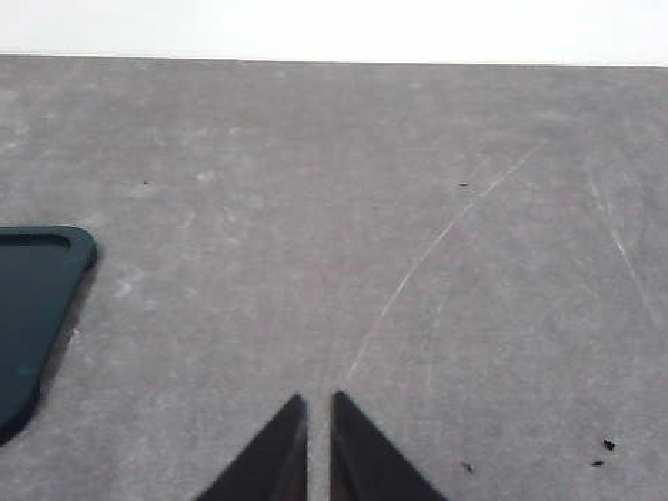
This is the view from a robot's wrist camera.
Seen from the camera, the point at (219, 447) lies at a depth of 257 millimetres.
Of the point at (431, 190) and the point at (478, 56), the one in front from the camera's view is the point at (431, 190).
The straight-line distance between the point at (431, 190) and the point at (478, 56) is 296 millimetres.
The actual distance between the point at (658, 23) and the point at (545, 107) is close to 185 millimetres.
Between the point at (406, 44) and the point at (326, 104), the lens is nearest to the point at (326, 104).
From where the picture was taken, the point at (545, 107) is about 607 millimetres away.
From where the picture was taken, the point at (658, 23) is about 678 millimetres away.
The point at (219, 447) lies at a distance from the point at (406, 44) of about 529 millimetres.
